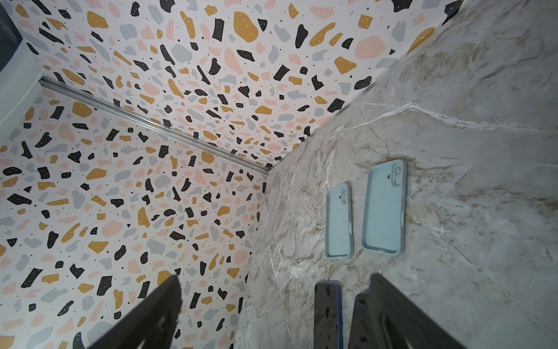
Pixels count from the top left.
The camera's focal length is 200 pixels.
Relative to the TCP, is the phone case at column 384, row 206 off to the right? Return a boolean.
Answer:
true
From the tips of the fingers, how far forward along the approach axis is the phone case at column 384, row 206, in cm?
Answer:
22.2 cm
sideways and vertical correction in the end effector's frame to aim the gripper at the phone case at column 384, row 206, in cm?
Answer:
right: 19.1 cm; down: 11.5 cm
